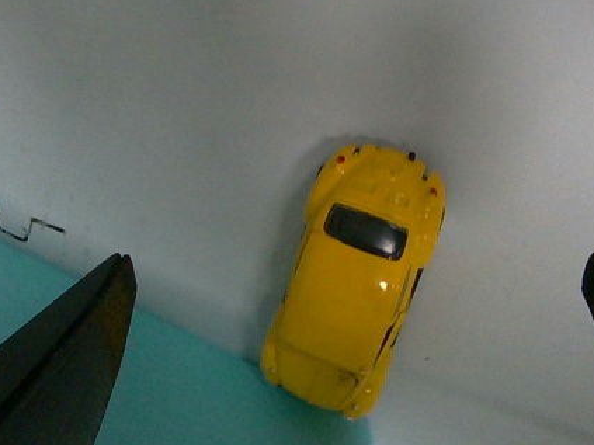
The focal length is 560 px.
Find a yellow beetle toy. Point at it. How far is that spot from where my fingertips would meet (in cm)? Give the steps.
Where the fingertips would meet: pixel (349, 258), depth ≈ 10.2 cm
Yellow beetle toy: pixel (360, 277), depth ≈ 16.8 cm
Ahead = object depth - fingertip depth = 16.8 - 10.2 = 6.6 cm
Right of the fingertips ≈ 0.9 cm
Down from the fingertips ≈ 2.0 cm
Distance = √(ahead² + right² + down²) = √(6.6² + 0.9² + 2.0²) = 7.0 cm
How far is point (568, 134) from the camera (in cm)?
17.6
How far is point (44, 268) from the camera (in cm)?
25.0
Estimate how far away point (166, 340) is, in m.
0.230
